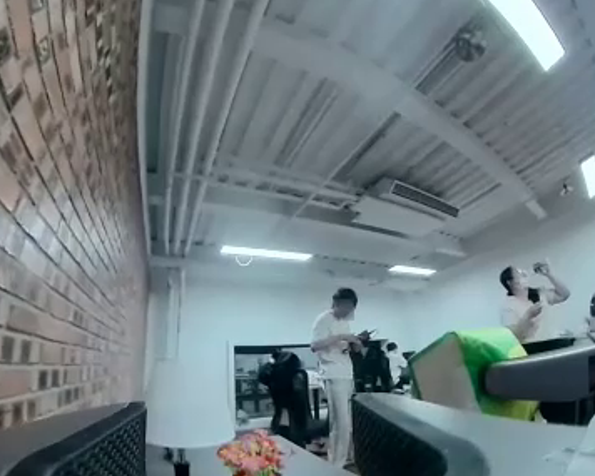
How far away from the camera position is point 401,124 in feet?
7.611

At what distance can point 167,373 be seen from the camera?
0.398 metres

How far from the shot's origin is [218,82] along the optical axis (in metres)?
1.532

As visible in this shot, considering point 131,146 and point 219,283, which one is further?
point 219,283

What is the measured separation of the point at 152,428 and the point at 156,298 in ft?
12.651

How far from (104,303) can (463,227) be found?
5194 mm

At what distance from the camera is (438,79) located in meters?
1.897

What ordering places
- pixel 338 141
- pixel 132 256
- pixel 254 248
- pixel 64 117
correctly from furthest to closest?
pixel 254 248 > pixel 338 141 > pixel 132 256 > pixel 64 117

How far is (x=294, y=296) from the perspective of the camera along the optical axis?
176.40 inches

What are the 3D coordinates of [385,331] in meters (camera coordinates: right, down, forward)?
(1.734, 1.756, 4.645)

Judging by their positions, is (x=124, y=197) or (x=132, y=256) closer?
(x=124, y=197)

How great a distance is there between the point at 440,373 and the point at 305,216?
2969 millimetres

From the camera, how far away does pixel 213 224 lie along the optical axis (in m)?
3.496

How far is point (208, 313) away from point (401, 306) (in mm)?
3718

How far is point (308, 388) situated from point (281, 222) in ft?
7.070

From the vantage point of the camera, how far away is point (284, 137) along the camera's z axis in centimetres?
232.8

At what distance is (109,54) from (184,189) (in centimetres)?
153.6

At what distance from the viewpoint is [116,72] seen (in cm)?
70.0

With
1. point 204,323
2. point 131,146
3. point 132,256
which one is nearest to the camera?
point 131,146

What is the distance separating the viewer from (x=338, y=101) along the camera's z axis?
203.3 centimetres

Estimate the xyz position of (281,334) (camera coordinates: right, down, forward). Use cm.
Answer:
(-23.6, 164.5, 407.7)

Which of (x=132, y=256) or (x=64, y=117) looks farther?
(x=132, y=256)

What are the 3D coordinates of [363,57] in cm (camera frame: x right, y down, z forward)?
(51.2, -129.7, 166.4)
